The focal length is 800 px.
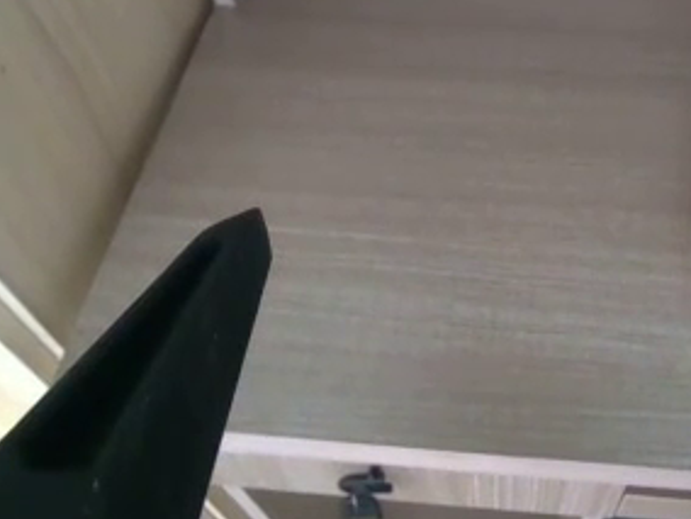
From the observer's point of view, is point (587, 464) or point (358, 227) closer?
point (587, 464)

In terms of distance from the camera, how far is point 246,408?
43.1 centimetres

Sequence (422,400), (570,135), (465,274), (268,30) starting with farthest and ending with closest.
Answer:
(268,30)
(570,135)
(465,274)
(422,400)

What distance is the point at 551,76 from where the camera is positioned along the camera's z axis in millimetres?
539

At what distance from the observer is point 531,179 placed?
1.610 feet

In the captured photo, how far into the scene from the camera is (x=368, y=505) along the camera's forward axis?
18.43 inches

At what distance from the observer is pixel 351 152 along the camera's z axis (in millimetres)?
522

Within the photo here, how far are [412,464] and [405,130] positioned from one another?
219mm

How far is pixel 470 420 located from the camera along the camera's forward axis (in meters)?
0.407

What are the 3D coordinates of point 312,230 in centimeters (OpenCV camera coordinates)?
(-1.8, -1.7, 49.1)

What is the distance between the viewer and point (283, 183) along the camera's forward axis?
51.4 cm

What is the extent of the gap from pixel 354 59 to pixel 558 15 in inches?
6.01

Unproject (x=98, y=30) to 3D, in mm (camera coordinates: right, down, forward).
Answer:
(-139, -132, 502)

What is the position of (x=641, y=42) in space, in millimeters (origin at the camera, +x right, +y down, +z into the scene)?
(208, -154, 548)

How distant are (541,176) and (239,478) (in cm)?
27.1

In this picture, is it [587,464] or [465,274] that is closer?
[587,464]

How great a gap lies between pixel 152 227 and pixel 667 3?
39.3cm

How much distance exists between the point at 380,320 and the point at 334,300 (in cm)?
2.9

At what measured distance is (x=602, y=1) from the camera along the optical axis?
0.577 m

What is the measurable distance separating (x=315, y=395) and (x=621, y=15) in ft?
1.170

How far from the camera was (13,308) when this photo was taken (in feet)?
1.552

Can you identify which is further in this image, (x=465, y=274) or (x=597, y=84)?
(x=597, y=84)

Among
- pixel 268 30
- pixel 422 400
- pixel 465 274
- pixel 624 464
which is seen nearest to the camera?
pixel 624 464
